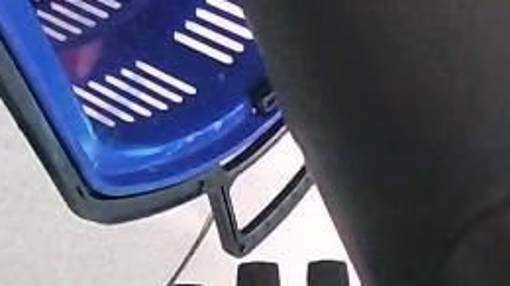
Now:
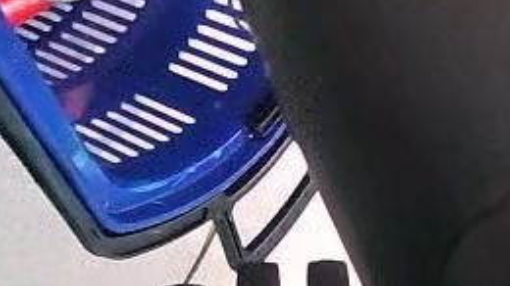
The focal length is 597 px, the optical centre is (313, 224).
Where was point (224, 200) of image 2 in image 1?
[222, 175]
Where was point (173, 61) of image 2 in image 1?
[178, 30]
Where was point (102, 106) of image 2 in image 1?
[102, 70]
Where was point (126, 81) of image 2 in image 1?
[128, 47]
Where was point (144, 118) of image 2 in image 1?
[143, 85]
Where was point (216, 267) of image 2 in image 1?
[210, 259]
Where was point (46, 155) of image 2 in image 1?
[36, 105]
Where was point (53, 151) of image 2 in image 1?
[45, 101]
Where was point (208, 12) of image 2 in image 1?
out of view
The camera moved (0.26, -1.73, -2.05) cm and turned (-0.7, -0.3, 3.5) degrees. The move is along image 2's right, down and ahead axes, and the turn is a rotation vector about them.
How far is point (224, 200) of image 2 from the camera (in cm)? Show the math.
In image 1: (222, 175)
Lens distortion: small
Corrected for the turn = (222, 175) rotated by (0.7, 0.3, -3.5) degrees = (222, 173)
Shift in y = 173 - 200 = -27 px
Pixels from centre = 173 - 224 = -51 px
Depth = (focal length · move down - pixels from centre · move ahead) / shift = (597 · (-1.73) - (-51) · (-2.05)) / (-27) = (-1032.81 - 104.55) / (-27) = -1137.36 / (-27) = 42.1 cm
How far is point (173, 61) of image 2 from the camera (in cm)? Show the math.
In image 1: (178, 30)
Lens distortion: small
Corrected for the turn = (178, 30) rotated by (0.7, 0.3, -3.5) degrees = (169, 31)
Shift in y = 31 - 61 = -30 px
Pixels from centre = 31 - 224 = -193 px
Depth = (focal length · move down - pixels from centre · move ahead) / shift = (597 · (-1.73) - (-193) · (-2.05)) / (-30) = (-1032.81 - 395.65) / (-30) = -1428.46 / (-30) = 47.6 cm
